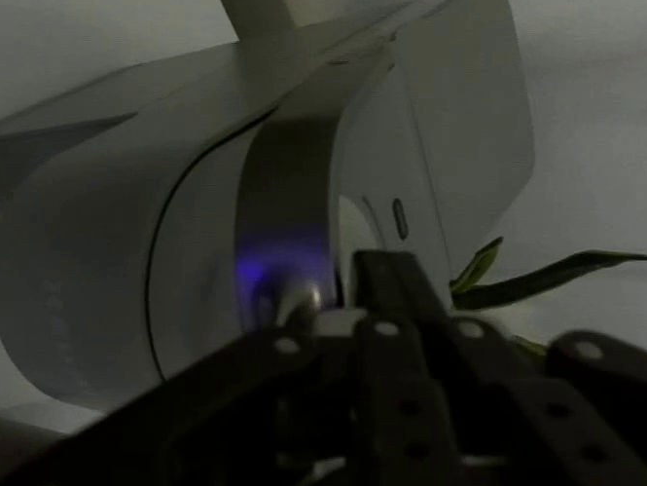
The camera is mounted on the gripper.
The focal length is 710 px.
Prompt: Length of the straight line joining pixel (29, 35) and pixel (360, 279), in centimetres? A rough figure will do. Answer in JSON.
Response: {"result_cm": 40}

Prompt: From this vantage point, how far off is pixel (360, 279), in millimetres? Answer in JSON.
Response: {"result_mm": 159}

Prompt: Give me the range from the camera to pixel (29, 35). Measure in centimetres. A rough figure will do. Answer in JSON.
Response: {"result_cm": 47}

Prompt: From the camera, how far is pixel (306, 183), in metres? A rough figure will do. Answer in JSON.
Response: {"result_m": 0.18}

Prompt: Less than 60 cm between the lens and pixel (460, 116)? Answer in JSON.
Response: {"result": true}

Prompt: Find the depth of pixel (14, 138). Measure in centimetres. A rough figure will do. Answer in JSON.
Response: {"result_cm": 38}

